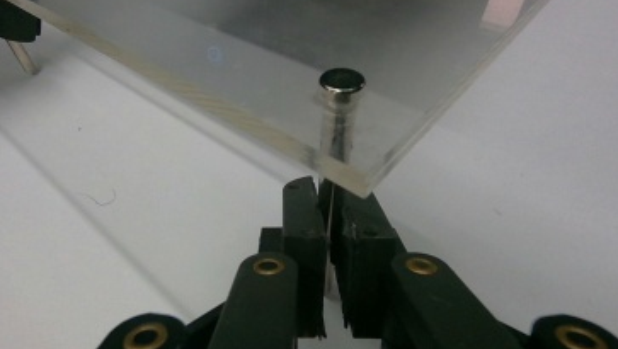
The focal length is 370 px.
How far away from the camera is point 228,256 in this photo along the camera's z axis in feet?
0.41

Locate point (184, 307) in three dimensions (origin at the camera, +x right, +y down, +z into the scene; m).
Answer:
(-0.039, 0.042, 0.113)

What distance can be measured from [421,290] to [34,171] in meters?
0.17

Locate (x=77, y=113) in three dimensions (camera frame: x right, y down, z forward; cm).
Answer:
(-11.6, -3.1, 17.9)

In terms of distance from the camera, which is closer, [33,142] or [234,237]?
[234,237]

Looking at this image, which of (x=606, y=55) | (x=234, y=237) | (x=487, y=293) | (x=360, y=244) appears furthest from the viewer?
(x=606, y=55)

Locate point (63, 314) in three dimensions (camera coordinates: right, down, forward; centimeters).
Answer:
(-8.2, 4.7, 11.8)

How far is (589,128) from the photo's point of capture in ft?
0.45

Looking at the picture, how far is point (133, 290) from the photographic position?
0.12 meters

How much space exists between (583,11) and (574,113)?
0.07 m

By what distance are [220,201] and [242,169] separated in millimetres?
16

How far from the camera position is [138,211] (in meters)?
0.14

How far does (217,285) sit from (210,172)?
0.155ft

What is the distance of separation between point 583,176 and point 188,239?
0.445 feet

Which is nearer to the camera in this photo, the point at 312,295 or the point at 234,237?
the point at 312,295

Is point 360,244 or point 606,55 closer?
point 360,244

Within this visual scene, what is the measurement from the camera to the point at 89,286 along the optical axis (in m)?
0.12

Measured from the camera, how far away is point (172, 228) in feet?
0.44

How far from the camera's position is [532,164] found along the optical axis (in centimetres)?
13.1

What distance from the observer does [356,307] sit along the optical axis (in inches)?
2.89

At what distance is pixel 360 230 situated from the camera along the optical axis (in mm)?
73

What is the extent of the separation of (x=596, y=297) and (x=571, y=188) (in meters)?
0.04

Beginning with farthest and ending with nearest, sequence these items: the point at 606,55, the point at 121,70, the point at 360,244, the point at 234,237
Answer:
the point at 121,70
the point at 606,55
the point at 234,237
the point at 360,244
